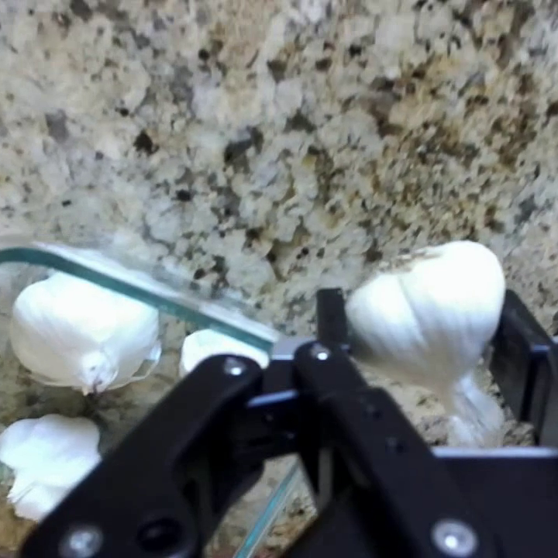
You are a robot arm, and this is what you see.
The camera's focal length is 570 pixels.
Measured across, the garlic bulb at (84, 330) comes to 58 mm.
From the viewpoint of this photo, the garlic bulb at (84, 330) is 236 mm away.
